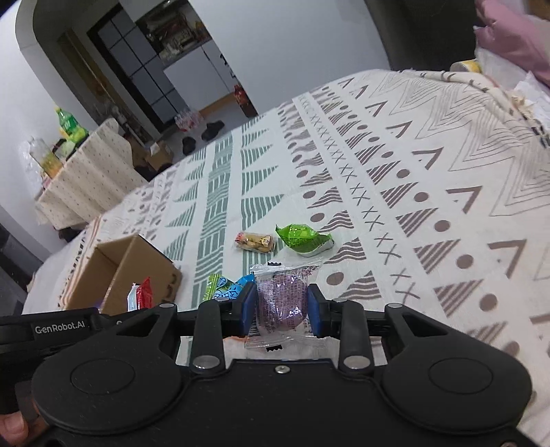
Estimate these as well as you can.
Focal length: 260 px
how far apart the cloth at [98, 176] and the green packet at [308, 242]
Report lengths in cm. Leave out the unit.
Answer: 97.2
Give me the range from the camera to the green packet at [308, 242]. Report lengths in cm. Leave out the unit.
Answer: 25.9
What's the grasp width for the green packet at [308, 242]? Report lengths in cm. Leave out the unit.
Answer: 3.2
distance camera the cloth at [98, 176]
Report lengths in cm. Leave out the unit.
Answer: 82.2
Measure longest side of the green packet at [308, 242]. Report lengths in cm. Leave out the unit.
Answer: 6.0
